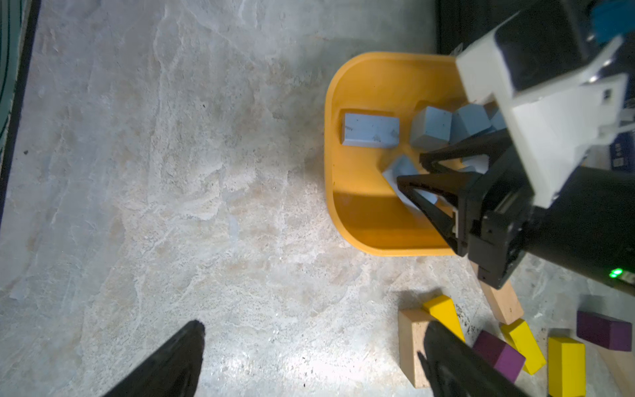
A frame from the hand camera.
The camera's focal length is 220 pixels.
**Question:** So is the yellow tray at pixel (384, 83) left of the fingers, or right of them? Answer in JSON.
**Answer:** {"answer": "right"}

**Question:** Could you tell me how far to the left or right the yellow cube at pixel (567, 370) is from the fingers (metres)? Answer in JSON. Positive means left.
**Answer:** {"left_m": -0.286}

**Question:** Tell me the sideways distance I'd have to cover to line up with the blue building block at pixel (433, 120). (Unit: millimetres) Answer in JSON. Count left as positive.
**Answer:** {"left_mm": -125}

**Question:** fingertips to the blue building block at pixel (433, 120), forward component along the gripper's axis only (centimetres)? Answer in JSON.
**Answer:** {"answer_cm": 18.0}

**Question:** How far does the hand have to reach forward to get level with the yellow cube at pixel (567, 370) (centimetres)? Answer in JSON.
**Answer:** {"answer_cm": 8.0}

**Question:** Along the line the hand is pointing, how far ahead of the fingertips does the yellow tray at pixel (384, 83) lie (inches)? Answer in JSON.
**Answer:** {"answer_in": 7.4}

